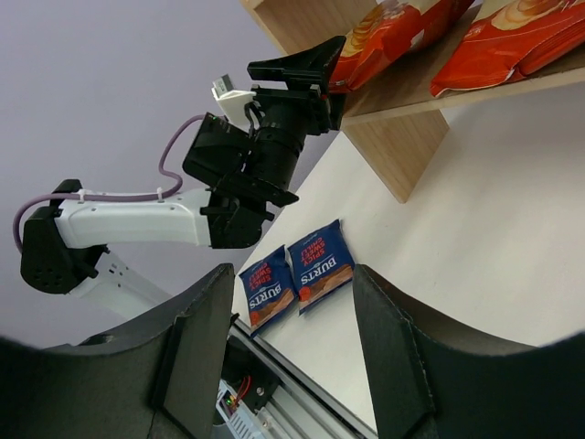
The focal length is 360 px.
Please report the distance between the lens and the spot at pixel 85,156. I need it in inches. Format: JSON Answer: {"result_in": 29.7}
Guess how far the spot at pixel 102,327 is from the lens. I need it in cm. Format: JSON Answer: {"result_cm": 81.9}
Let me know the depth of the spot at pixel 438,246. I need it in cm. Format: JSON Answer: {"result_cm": 56.2}
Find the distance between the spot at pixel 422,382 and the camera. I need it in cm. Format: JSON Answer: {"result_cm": 6.9}
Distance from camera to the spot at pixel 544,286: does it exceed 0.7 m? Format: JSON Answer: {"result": false}
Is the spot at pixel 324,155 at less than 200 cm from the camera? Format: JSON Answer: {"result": true}
